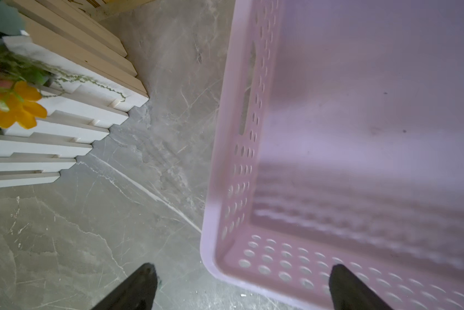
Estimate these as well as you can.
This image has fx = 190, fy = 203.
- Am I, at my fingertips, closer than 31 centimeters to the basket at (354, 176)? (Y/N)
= Y.
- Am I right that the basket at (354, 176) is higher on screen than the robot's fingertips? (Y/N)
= Y.
